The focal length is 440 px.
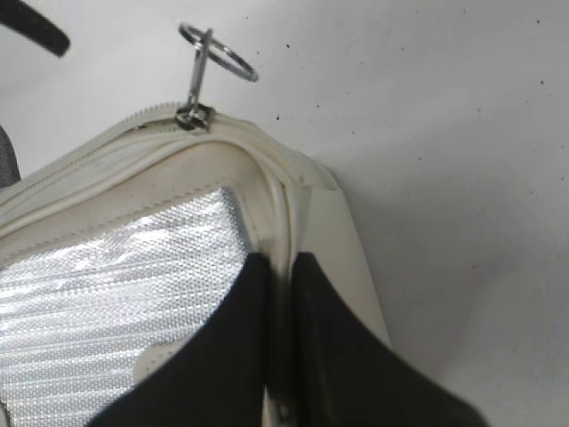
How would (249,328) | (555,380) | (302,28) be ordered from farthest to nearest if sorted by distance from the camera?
(302,28)
(555,380)
(249,328)

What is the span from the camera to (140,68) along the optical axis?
287mm

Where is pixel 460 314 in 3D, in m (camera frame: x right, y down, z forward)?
(0.089, 0.059, 0.223)

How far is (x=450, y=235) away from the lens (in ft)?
0.739

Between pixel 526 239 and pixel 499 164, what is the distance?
0.128 feet

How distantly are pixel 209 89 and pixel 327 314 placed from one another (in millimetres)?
213

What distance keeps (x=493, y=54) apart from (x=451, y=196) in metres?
0.073

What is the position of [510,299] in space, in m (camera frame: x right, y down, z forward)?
(0.110, 0.050, 0.216)

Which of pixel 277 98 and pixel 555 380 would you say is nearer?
pixel 555 380

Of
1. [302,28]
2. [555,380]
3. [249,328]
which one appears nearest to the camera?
[249,328]

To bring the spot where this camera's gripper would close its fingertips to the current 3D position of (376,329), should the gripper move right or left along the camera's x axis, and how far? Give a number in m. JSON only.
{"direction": "right", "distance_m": 0.045}

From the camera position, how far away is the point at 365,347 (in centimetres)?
7.5

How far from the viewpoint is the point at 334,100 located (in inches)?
9.67

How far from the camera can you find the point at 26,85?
31.8 centimetres

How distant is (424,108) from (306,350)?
7.18 inches

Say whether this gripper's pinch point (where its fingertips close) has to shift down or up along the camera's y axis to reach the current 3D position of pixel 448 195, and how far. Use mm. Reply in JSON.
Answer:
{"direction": "up", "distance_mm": 27}

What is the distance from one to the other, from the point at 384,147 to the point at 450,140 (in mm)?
33

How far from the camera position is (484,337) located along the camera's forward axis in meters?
0.219

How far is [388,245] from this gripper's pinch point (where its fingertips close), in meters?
0.127

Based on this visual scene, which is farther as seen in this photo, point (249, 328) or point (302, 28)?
point (302, 28)

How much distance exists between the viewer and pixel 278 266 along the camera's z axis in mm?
114

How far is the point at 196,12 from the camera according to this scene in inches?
10.81

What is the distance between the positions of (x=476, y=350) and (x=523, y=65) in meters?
0.143

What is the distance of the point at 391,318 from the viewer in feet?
0.768

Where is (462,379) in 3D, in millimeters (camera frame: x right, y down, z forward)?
(89, 92, 222)

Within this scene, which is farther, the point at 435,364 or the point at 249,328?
the point at 435,364

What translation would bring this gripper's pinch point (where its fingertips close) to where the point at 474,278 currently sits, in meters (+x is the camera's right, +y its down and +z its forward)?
(0.096, 0.016, 0.100)
